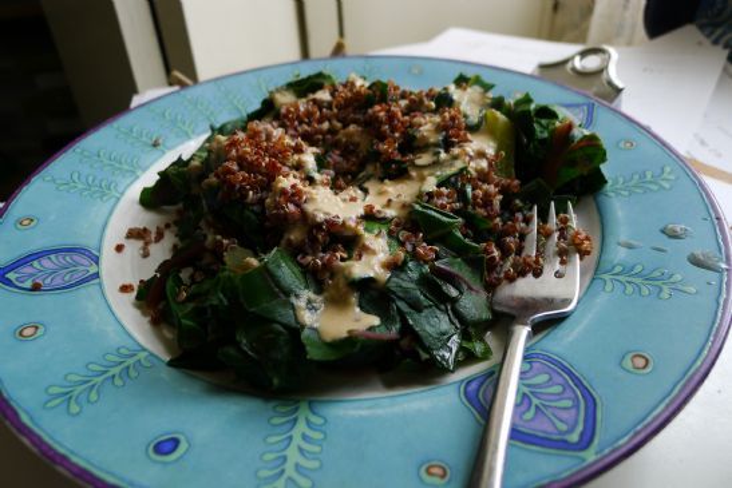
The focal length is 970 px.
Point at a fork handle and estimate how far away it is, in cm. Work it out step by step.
Location: (501, 413)
Endpoints: (483, 487), (522, 324)
Apparent size = √((522 - 483)² + (487 - 324)²) = 168 px
True size ≈ 5.2 cm
Depth = focal length × true size / apparent size = 970 × 5.2 / 168 = 30.0 cm
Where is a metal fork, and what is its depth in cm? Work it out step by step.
Location: (525, 314)
Endpoints: (479, 485), (568, 205)
Apparent size = √((568 - 479)² + (485 - 205)²) = 294 px
True size ≈ 10.5 cm
Depth = focal length × true size / apparent size = 970 × 10.5 / 294 = 34.6 cm
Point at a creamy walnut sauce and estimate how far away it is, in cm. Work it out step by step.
Location: (380, 202)
Endpoints: (295, 312), (469, 87)
Apparent size = √((469 - 295)² + (312 - 87)²) = 284 px
True size ≈ 10.9 cm
Depth = focal length × true size / apparent size = 970 × 10.9 / 284 = 37.2 cm
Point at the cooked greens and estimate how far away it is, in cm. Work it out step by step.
Location: (361, 230)
Endpoints: (137, 298), (598, 138)
Apparent size = √((598 - 137)² + (298 - 138)²) = 488 px
True size ≈ 19.0 cm
Depth = focal length × true size / apparent size = 970 × 19.0 / 488 = 37.8 cm
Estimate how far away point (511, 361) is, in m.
0.319
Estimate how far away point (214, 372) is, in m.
0.339
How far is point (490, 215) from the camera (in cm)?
38.7
